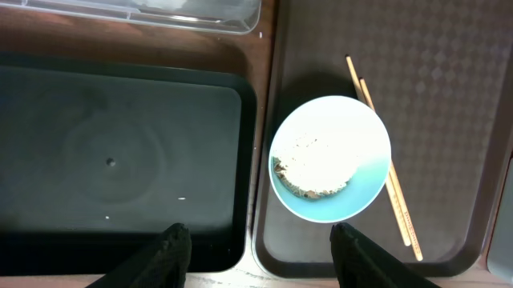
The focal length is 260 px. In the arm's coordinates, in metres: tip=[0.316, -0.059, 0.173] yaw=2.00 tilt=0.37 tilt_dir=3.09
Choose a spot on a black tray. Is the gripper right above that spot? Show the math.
Black tray: at (127, 135)
Spot straight below the gripper: (226, 154)
Offset right in the image ≈ -0.096 m
Offset up in the image ≈ 0.020 m
Image right, in the arm's axes = (cos(yaw), sin(yaw)) = (cos(2.00), sin(2.00)) = (-0.416, 0.909)
Image up, in the arm's axes = (-sin(yaw), cos(yaw)) = (-0.909, -0.416)
Move = offset right · image right + offset up · image up = -0.096 · (-0.416, 0.909) + 0.020 · (-0.909, -0.416) = (0.022, -0.096) m
Target = tip + move = (0.316, -0.059) + (0.022, -0.096) = (0.338, -0.155) m
Length of the move = √(0.022² + (-0.096)²) = 0.098 m
Lined up (within 0.02 m)? 0.098 ≥ 0.02, so no
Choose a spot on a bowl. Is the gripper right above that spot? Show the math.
Bowl: at (333, 114)
Spot straight below the gripper: (226, 154)
Offset right in the image ≈ 0.105 m
Offset up in the image ≈ 0.042 m
Image right, in the arm's axes = (cos(yaw), sin(yaw)) = (cos(2.00), sin(2.00)) = (-0.416, 0.909)
Image up, in the arm's axes = (-sin(yaw), cos(yaw)) = (-0.909, -0.416)
Move = offset right · image right + offset up · image up = 0.105 · (-0.416, 0.909) + 0.042 · (-0.909, -0.416) = (-0.082, 0.078) m
Target = tip + move = (0.316, -0.059) + (-0.082, 0.078) = (0.234, 0.019) m
Length of the move = √((-0.082)² + 0.078²) = 0.113 m
Lined up (within 0.02 m)? 0.113 ≥ 0.02, so no
